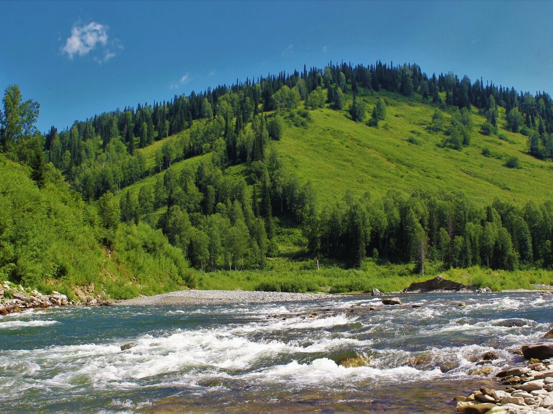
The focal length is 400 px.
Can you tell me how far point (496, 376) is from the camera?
11.2 meters

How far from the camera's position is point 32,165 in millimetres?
47976

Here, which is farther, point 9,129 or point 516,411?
point 9,129

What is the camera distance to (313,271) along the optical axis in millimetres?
79303

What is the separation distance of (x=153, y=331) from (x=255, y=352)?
7.45m

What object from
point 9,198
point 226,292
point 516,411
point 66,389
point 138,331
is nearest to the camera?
point 516,411

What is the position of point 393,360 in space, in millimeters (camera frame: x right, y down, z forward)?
(4003, 5269, 13718)

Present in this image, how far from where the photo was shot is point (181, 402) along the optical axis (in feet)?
32.2

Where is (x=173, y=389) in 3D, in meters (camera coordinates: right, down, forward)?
(-2.82, 5.01, 11.06)

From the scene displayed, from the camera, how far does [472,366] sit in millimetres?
12610

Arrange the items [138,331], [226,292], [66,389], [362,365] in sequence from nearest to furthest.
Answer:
[66,389]
[362,365]
[138,331]
[226,292]

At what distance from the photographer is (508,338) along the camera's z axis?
16499 millimetres

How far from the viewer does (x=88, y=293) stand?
1518 inches

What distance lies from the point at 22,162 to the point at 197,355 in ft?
198

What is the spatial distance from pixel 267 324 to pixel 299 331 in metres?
3.52

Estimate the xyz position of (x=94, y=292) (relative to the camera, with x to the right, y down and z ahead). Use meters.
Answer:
(-17.73, 8.30, 39.36)

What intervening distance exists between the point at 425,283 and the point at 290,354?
52.8 metres

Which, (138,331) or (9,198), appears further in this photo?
(9,198)

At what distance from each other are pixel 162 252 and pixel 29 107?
3826cm

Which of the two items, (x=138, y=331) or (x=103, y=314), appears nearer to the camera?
(x=138, y=331)

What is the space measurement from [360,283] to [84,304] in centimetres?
4095

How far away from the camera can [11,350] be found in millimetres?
15663

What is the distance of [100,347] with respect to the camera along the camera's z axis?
16.6m
